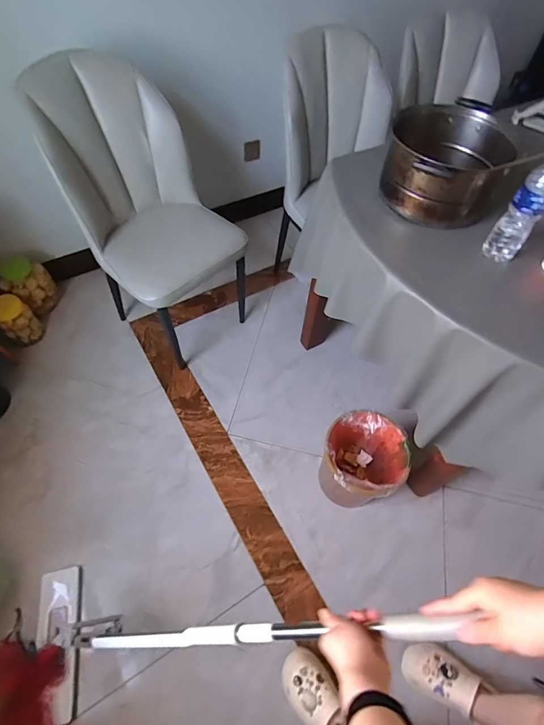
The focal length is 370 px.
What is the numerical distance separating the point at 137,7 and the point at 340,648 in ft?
6.120

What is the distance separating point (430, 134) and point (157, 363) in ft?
3.980

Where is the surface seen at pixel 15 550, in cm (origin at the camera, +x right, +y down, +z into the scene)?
(-79.0, 57.7, 113.0)

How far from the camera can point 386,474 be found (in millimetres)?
1142

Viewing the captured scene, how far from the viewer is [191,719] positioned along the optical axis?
3.247 ft

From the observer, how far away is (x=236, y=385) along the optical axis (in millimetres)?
1474

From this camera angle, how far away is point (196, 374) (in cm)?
147.9

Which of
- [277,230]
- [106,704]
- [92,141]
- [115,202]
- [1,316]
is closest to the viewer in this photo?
[106,704]

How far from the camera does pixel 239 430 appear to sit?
138.1 centimetres

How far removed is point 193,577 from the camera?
1143 mm

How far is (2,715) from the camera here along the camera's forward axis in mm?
901

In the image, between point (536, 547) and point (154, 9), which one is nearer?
point (536, 547)

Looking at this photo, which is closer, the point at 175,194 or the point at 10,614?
the point at 10,614

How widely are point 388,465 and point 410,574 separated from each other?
344mm

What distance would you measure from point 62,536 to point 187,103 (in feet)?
5.846

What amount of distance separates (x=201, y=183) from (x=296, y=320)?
3.213ft

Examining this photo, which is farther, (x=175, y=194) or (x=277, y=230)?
(x=277, y=230)

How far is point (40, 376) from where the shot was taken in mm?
1442

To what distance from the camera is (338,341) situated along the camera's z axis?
1590 mm

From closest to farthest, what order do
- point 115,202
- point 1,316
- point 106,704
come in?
point 106,704 < point 115,202 < point 1,316

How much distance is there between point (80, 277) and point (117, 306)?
0.246m

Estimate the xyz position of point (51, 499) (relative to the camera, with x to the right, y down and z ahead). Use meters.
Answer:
(-0.729, 0.454, 1.214)

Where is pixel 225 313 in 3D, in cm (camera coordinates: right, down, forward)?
(-21.1, -22.1, 165.9)
